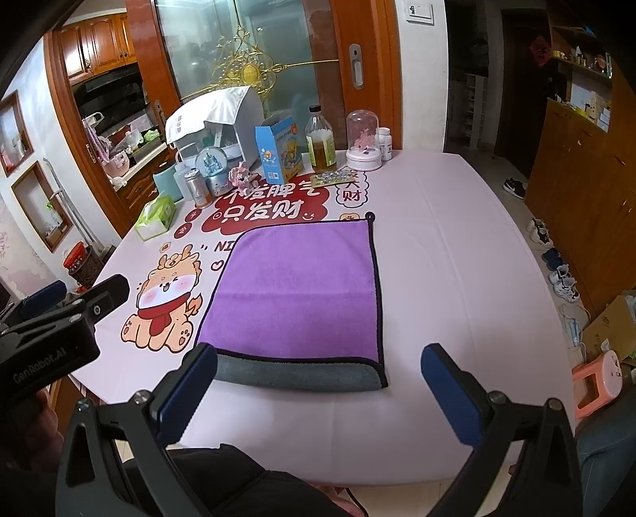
**In the actual world, the spot at x=258, y=359 is how far from the spot at x=449, y=267? Give it in centimetres.**
Around 35.2 cm

**In the actual world, the spot at x=293, y=186 is how far from the spot at x=417, y=416? Give it in centimetres.**
Around 59.6 cm

**In the actual world, the spot at x=410, y=304 is how far from the spot at x=494, y=130? Give it in centimetres.**
Around 339.7 cm

**How far does the spot at x=293, y=186 lie from the point of view of this shot? Give it in centimetres.**
Around 63.1 cm

**Distance of the spot at x=466, y=381 from the lens? Give it in centimetres.**
Around 7.4 cm

